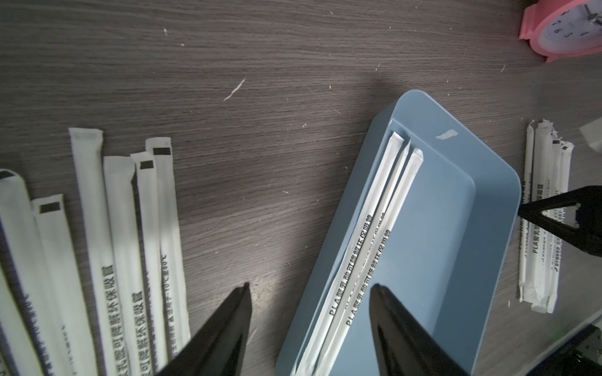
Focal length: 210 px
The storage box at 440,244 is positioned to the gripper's right.
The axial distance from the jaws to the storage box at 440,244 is 11.8 centimetres.
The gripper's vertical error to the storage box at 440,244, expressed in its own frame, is 7.7 centimetres down.
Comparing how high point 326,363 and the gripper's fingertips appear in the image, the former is lower.
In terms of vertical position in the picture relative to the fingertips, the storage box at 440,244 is further up.
